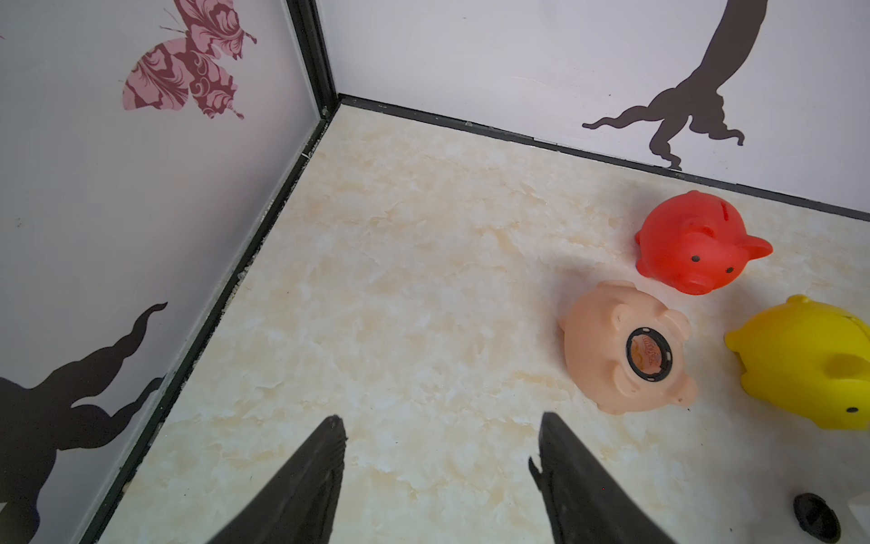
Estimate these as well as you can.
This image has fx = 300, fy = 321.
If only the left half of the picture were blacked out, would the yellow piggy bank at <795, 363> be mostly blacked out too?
no

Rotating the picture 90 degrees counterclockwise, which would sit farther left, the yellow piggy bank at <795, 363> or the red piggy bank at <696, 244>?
the red piggy bank

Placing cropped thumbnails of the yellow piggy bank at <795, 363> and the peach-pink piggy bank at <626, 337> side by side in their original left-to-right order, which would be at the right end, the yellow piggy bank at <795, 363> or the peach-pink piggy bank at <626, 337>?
the yellow piggy bank

